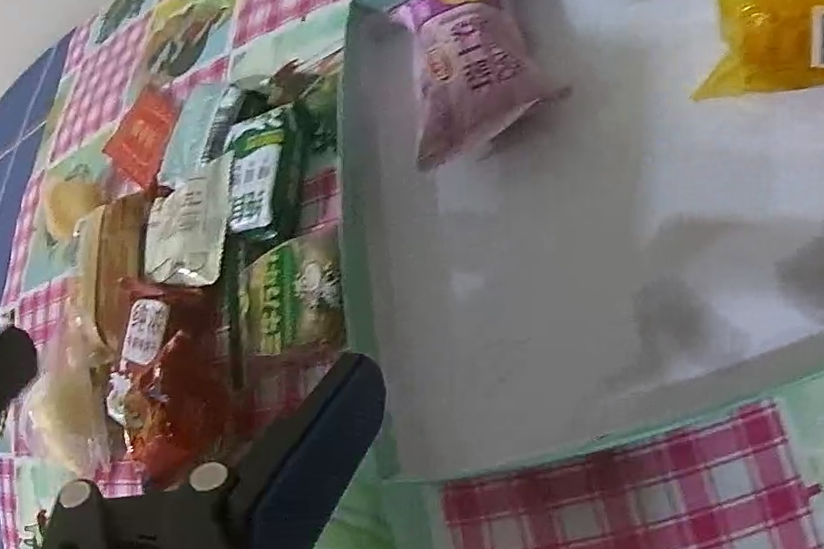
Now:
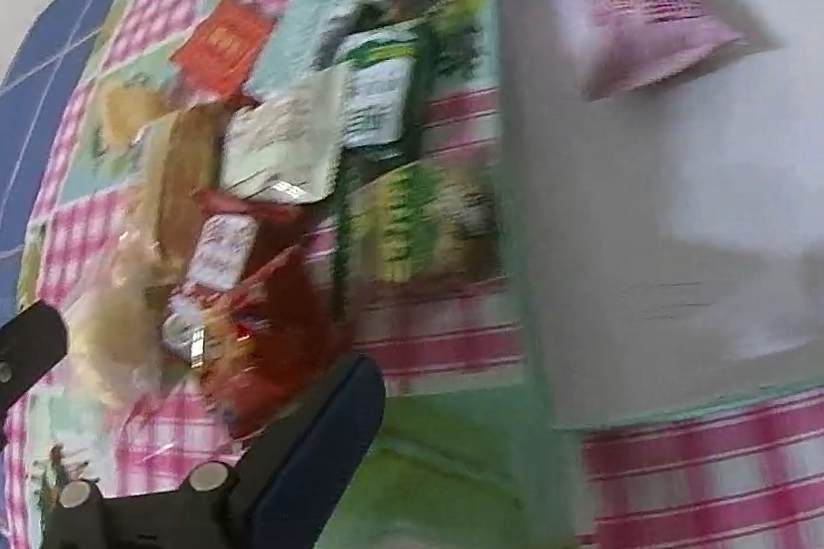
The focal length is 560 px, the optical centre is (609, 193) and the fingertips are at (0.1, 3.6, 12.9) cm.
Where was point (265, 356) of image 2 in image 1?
[173, 425]
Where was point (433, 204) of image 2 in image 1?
[298, 282]
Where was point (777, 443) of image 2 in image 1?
[620, 489]
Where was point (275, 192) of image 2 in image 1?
[182, 276]
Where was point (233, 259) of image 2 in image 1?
[153, 339]
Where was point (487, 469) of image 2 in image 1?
[364, 517]
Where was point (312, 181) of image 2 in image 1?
[206, 266]
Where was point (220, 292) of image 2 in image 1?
[140, 370]
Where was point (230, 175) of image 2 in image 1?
[149, 262]
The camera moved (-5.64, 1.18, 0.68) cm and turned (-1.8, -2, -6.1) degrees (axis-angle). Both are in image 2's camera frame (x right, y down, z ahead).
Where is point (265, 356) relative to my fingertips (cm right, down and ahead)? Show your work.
Same point in image 1: (173, 425)
Lens distortion: too large to triangulate
Estimated depth ≈ 14.9 cm
Right of the camera ≈ -11.0 cm
Down from the camera ≈ 5.2 cm
From the fingertips = (right, down, depth) - fingertips = (-11.0, 5.2, 14.9) - (0.1, 3.6, 12.9) = (-11.1, 1.6, 2.0) cm
Is that point where the fingertips would close? no
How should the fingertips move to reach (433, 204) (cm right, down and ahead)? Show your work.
Same point in image 1: (298, 282)
Lens distortion: too large to triangulate
Estimated depth ≈ 19.6 cm
Right of the camera ≈ -6.4 cm
Down from the camera ≈ 0.4 cm
From the fingertips = (right, down, depth) - fingertips = (-6.4, 0.4, 19.6) - (0.1, 3.6, 12.9) = (-6.5, -3.2, 6.7) cm
Is that point where the fingertips would close? no
